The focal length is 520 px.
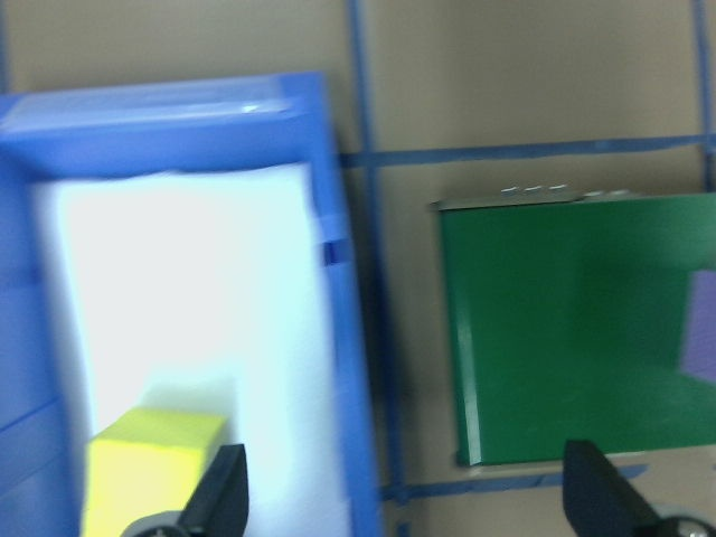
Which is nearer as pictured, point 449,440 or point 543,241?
point 543,241

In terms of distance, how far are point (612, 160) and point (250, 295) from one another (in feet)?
0.823

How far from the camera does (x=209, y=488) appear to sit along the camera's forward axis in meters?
0.118

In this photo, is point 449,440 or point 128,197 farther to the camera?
point 449,440

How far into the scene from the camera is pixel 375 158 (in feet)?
1.093

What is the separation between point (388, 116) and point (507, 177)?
0.284ft

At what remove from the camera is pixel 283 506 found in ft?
1.075

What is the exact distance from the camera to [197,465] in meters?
0.275

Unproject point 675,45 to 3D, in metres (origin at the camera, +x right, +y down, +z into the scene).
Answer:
(0.207, -0.148, 0.341)

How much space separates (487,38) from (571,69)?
59 millimetres

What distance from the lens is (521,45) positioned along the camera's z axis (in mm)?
334

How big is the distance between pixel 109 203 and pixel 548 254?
253 mm

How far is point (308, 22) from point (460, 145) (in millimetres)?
124

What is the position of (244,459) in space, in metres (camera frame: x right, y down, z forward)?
(-0.031, 0.050, 0.137)

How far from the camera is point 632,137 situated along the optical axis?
1.126 ft

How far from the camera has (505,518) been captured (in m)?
0.354

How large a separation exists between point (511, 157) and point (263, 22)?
18.0 cm

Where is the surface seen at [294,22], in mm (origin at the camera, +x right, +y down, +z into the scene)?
(-43, -155, 326)

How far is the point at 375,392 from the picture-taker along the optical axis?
0.355m

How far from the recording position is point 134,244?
29.7 cm
